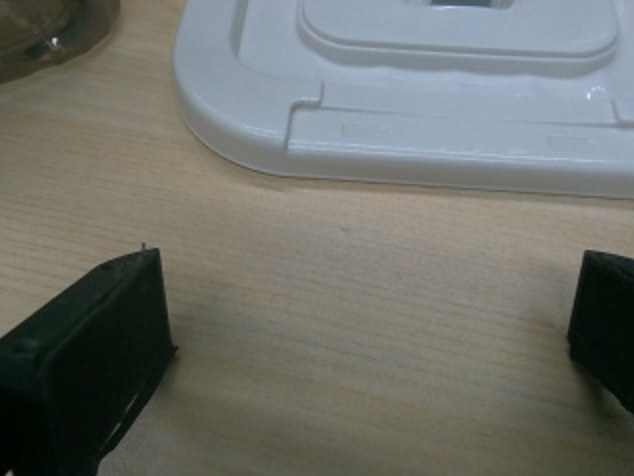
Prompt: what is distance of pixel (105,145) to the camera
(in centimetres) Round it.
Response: 13cm.

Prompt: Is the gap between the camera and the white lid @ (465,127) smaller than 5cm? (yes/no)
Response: No.

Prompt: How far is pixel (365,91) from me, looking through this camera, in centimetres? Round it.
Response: 12cm.

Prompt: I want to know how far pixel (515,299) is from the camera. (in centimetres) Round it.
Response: 10cm.

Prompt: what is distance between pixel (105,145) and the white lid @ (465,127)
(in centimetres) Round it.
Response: 10cm.

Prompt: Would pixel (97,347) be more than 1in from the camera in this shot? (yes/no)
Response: Yes.

